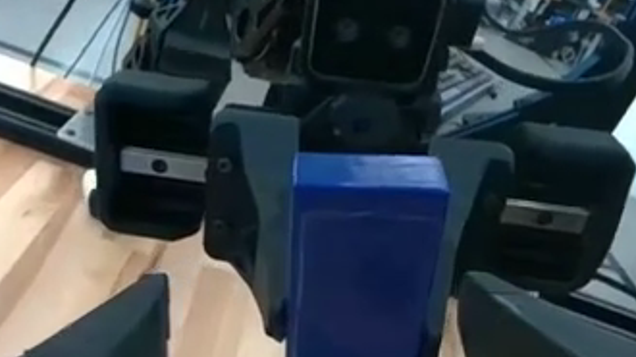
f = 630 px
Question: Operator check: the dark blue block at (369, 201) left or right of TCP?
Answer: Right, that's it.

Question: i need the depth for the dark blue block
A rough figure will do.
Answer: About 5 inches.

